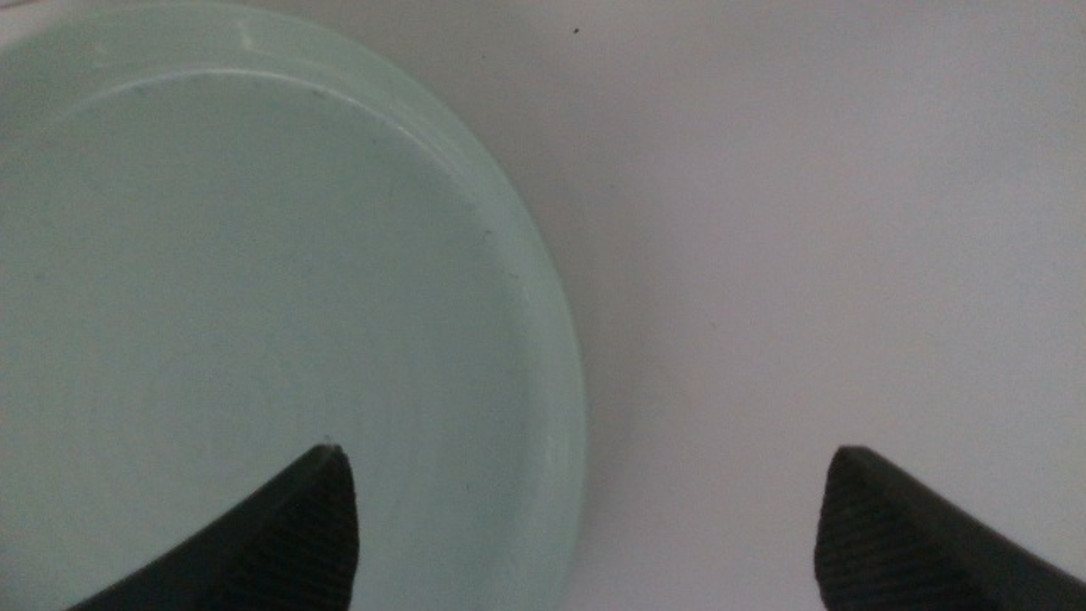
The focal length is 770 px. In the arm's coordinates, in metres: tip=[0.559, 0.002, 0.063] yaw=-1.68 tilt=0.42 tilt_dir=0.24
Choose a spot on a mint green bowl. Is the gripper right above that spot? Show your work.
Mint green bowl: pixel (280, 287)
Spot straight below the gripper: (611, 448)
Error right in the picture ~ -0.082 m
Error up in the picture ~ 0.037 m
Picture right, in the arm's axes = (cos(yaw), sin(yaw)) = (cos(-1.68), sin(-1.68)) = (-0.109, -0.994)
Picture up, in the arm's axes = (-sin(yaw), cos(yaw)) = (0.994, -0.109)
Move = error right * picture right + error up * picture up = -0.082 * (-0.109, -0.994) + 0.037 * (0.994, -0.109) = (0.046, 0.077) m
Target = tip + move = (0.559, 0.002) + (0.046, 0.077) = (0.605, 0.079) m
Length of the move = sqrt(0.046**2 + 0.077**2) = 0.090 m
Lined up (within 0.02 m)? 0.090 >= 0.02, so no
